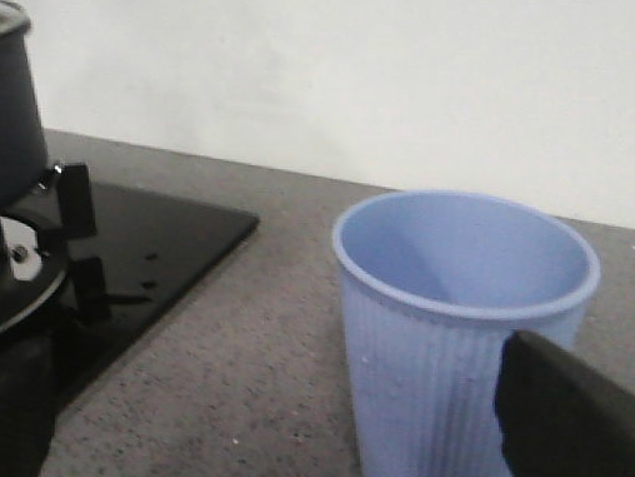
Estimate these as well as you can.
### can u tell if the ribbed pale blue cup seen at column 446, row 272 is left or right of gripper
right

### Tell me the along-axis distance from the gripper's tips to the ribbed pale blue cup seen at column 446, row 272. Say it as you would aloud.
eleven centimetres

